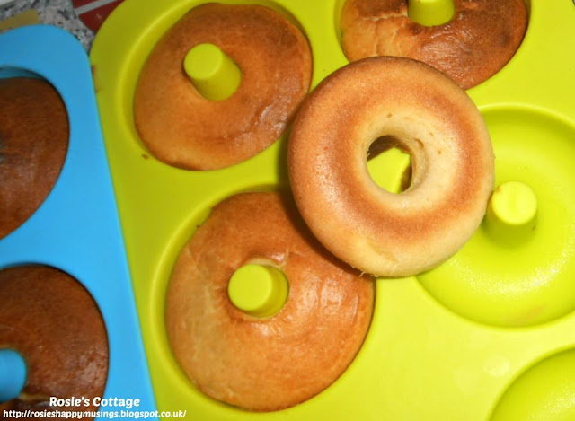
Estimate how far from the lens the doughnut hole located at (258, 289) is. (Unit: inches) Its depth is about 12 in.
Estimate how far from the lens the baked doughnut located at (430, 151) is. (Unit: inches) Its depth is about 11 in.
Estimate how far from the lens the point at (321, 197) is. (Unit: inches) Its depth is about 11 in.
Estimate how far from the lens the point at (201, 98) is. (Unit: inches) Its depth is about 15 in.
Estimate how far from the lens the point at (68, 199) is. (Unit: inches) Its depth is about 14 in.
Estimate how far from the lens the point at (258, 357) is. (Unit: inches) Its depth is about 13 in.
